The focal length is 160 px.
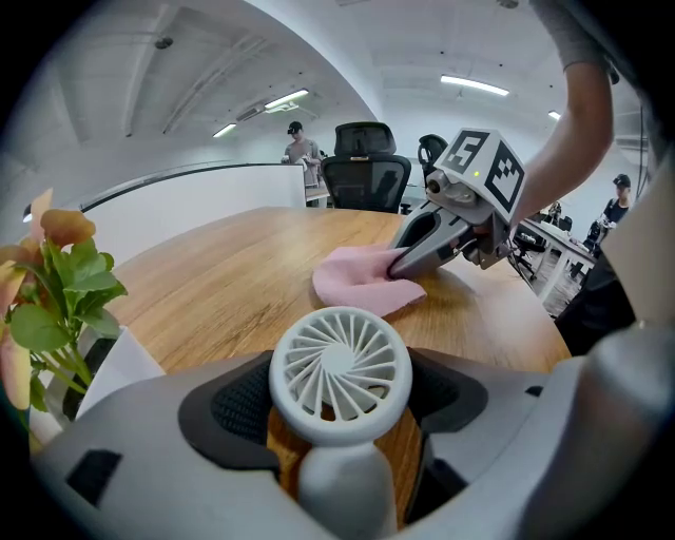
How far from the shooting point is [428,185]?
164 millimetres

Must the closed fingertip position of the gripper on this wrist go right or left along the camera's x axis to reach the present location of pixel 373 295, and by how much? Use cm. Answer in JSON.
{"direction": "right", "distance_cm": 2.9}

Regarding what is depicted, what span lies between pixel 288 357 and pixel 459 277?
239mm

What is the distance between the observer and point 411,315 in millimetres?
144

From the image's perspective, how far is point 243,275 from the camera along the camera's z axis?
0.21 metres

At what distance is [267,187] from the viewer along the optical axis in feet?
2.69

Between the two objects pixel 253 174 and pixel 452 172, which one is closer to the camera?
pixel 452 172

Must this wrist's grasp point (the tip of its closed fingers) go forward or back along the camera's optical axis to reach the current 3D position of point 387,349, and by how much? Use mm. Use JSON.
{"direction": "back", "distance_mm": 25}

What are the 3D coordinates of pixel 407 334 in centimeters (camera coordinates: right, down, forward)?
(6.2, 5.2, 12.5)

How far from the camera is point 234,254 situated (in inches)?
10.89

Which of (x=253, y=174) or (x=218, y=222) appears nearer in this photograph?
(x=218, y=222)

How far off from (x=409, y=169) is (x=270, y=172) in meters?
0.78

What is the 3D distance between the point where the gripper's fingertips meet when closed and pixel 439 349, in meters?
0.08

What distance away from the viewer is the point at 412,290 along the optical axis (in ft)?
0.51

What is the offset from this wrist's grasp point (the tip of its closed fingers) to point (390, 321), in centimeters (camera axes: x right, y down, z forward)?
(4.3, -1.0, 3.1)

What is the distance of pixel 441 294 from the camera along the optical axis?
0.17 m

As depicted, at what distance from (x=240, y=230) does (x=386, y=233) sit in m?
0.40

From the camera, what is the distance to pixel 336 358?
0.08m

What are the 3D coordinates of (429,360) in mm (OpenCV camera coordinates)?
(53, 49, 76)

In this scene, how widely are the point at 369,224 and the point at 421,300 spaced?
321 mm

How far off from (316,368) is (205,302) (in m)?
0.17

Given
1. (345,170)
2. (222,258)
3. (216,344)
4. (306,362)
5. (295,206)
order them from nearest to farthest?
(306,362) → (216,344) → (222,258) → (345,170) → (295,206)

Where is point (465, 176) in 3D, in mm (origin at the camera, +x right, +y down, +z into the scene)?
(123, -93, 112)

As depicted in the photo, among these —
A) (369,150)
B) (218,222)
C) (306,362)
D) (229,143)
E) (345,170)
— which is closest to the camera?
(306,362)

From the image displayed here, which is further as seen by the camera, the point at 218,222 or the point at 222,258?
the point at 218,222

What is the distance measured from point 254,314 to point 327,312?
89 millimetres

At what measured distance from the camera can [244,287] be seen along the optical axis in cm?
18.7
